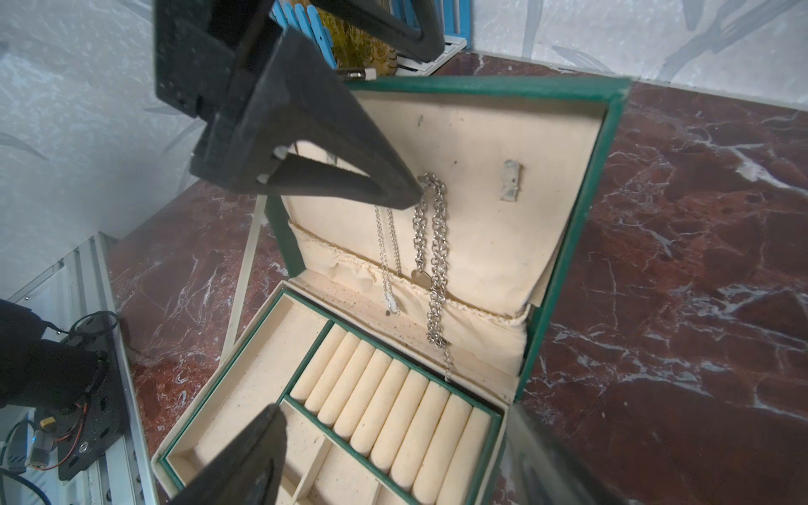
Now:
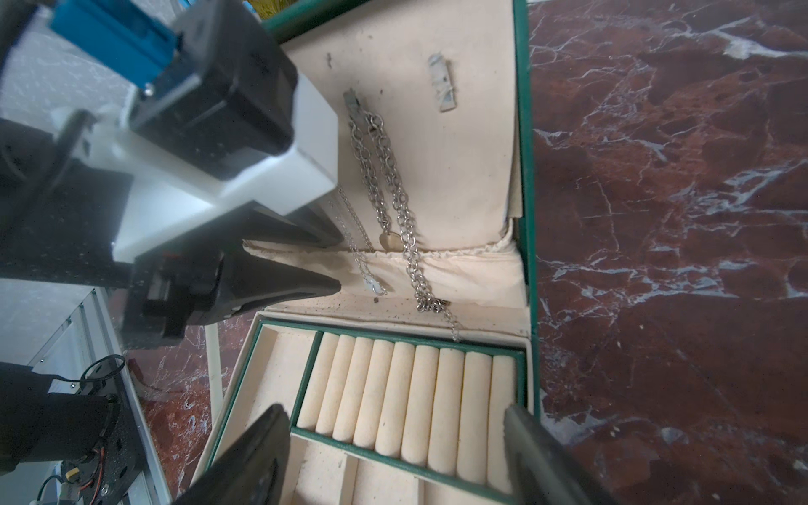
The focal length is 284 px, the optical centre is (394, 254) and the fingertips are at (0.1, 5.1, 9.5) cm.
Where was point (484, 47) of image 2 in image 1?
[556, 169]
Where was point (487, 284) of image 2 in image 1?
[489, 346]
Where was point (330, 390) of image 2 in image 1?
[326, 375]
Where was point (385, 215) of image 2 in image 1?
[422, 257]
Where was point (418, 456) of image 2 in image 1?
[384, 464]
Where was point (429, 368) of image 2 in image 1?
[415, 394]
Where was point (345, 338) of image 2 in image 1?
[351, 336]
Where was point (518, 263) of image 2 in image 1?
[523, 341]
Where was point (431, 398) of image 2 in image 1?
[410, 420]
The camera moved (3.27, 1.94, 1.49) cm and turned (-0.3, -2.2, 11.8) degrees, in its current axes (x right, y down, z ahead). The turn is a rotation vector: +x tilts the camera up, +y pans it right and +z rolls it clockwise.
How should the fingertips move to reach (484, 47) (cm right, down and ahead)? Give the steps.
In image 1: (556, 169)
Lens distortion: small, but non-square pixels can throw off triangulation
Estimated depth ≈ 10.3 cm
Right of the camera ≈ 3.3 cm
Down from the camera ≈ -7.0 cm
Offset = (right, down, depth) − fingertips = (3.3, -7.0, 10.3) − (0.1, 5.1, 9.5) = (3.2, -12.1, 0.8) cm
Between the fingers? no
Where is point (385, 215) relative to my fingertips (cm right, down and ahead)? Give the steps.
In image 1: (422, 257)
Lens distortion: small
With the camera's turn undone = (422, 257) rotated by (0.3, 2.2, -11.8) degrees = (433, 249)
Disparity in x = 433 − 385 = 48 px
Pixels from centre = 433 − 394 = 39 px
Depth = (focal length × move right − pixels from centre × move ahead) ÷ disparity = (284 × 3.27 − 39 × 1.49) ÷ 48 = (928.68 − 58.11) ÷ 48 = 870.57 ÷ 48 = 18.1 cm
Right of the camera ≈ -0.6 cm
Down from the camera ≈ -2.3 cm
Offset = (right, down, depth) − fingertips = (-0.6, -2.3, 18.1) − (0.1, 5.1, 9.5) = (-0.7, -7.4, 8.6) cm
Between the fingers? no
